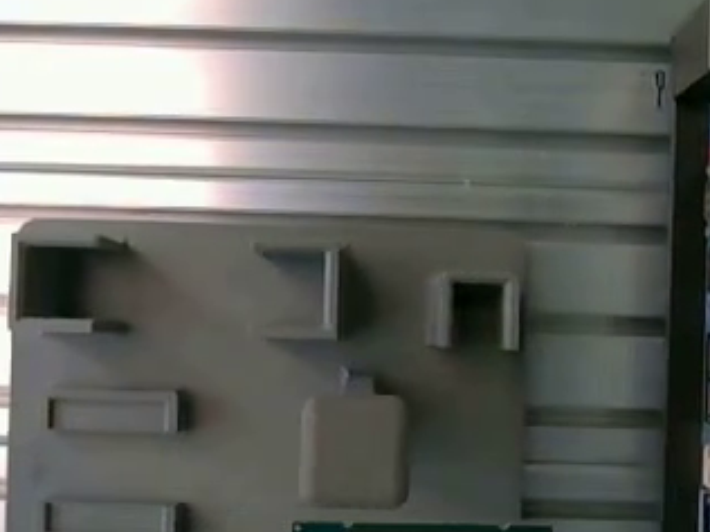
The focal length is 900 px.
[request] Guess how far the spot at pixel (423, 301) is from the lens.
[reply] Approx. 38.0 cm.
[request] Distance between the slatted metal table at (326, 41) and the grey plastic fixture at (261, 425) please
[reply] Approx. 16.9 cm.
[request] Where along the depth axis is the grey plastic fixture at (261, 425), counting from the camera?
[reply] Approx. 37.7 cm.
[request] i need the depth for the spot at pixel (129, 277)
[reply] Approx. 38.2 cm.
[request] From where this photo was taken, how far away is the spot at pixel (457, 375)?
[reply] Approx. 37.7 cm.
[request] Find the depth of the slatted metal table at (326, 41).
[reply] Approx. 39.3 cm.
[request] Taking depth into account, what's the distance between the spot at pixel (439, 104) and the spot at pixel (526, 470)?
[reply] Approx. 16.3 cm.
[request] How far does the camera sit from the spot at pixel (463, 414)?
[reply] Approx. 37.6 cm.
